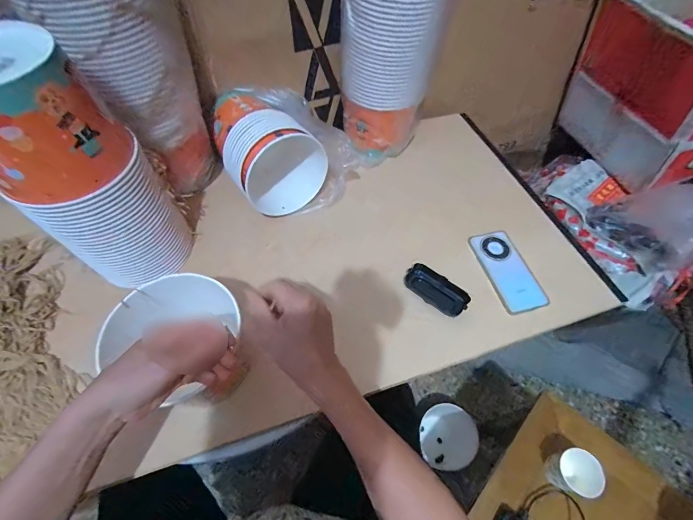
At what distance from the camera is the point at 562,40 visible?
0.91m

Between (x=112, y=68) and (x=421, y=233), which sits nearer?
(x=112, y=68)

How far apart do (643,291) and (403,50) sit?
826 mm

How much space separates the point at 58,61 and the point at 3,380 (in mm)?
438

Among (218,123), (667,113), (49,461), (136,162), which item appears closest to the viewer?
(49,461)

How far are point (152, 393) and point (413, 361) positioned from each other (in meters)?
0.36

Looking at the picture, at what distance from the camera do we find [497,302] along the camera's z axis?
0.59 metres

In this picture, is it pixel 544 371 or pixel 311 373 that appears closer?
pixel 311 373

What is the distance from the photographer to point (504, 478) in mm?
611

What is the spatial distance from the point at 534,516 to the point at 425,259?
68.4 cm

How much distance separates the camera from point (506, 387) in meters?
1.16

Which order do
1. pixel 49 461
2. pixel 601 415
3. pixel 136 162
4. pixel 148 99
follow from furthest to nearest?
pixel 601 415 > pixel 148 99 > pixel 136 162 > pixel 49 461

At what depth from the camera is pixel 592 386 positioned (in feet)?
3.71

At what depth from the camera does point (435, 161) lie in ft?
3.39

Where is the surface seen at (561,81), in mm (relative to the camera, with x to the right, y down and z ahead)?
(639, -530, 1003)

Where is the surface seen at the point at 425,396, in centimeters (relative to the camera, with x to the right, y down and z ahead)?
(26.5, 45.6, 112.8)

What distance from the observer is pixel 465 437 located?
99.4cm

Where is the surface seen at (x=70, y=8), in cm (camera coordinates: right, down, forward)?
(-35.5, -32.3, 43.5)

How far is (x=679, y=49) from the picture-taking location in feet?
2.30

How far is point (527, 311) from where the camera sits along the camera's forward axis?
576 millimetres

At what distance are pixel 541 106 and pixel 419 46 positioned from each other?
0.63 metres

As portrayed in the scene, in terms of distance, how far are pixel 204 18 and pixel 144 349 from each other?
63.1cm

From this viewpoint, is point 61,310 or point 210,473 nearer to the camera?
point 210,473
